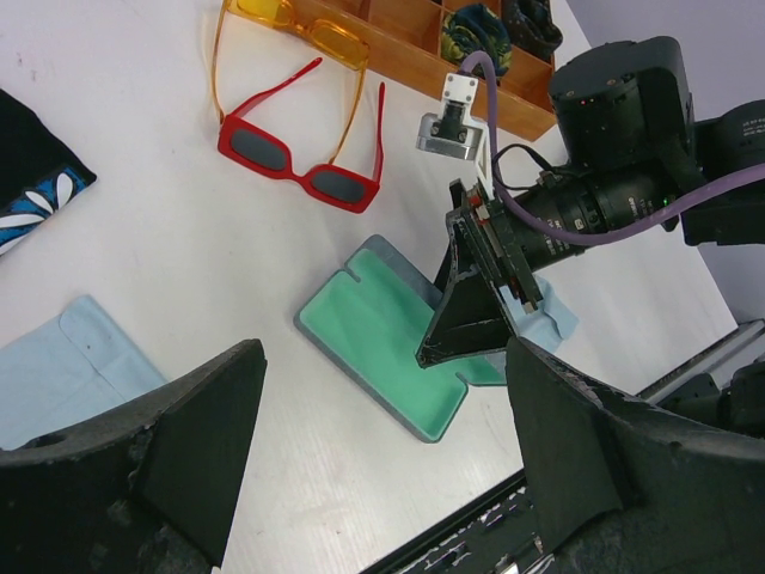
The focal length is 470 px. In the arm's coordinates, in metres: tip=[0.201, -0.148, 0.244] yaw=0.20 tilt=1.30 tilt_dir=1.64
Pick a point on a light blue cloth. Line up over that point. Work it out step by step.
Light blue cloth: pixel (75, 367)
Spot straight below the gripper: (252, 421)
Gap right in the image ≈ -0.120 m
Gap up in the image ≈ 0.029 m
Image right, in the arm's axes = (cos(yaw), sin(yaw)) = (cos(0.20), sin(0.20)) = (0.980, 0.199)
Image up, in the arm's axes = (-sin(yaw), cos(yaw)) = (-0.199, 0.980)
Move = gap right × image right + gap up × image up = -0.120 × (0.980, 0.199) + 0.029 × (-0.199, 0.980) = (-0.123, 0.005) m
Goal = tip + move = (0.201, -0.148) + (-0.123, 0.005) = (0.078, -0.143) m
Distance to move = √((-0.123)² + 0.005²) = 0.123 m
Already lined up (within 0.02 m)? 0.123 ≥ 0.02, so no
